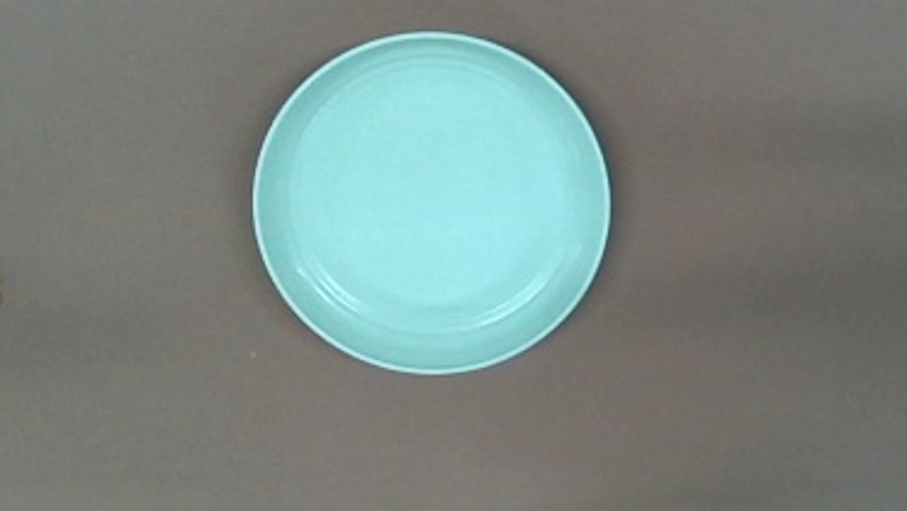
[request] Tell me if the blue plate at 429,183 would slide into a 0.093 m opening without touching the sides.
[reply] No.
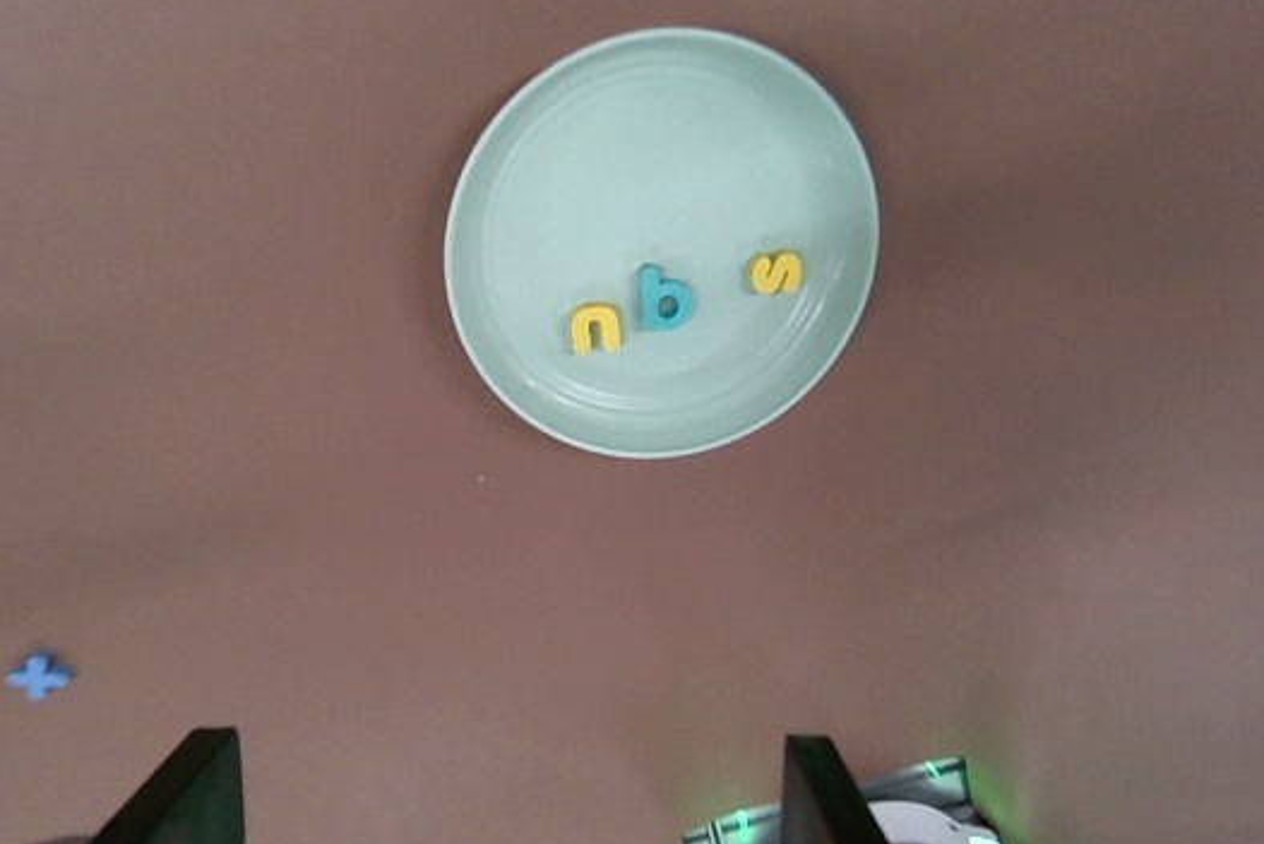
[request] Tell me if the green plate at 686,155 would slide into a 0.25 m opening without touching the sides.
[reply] Yes.
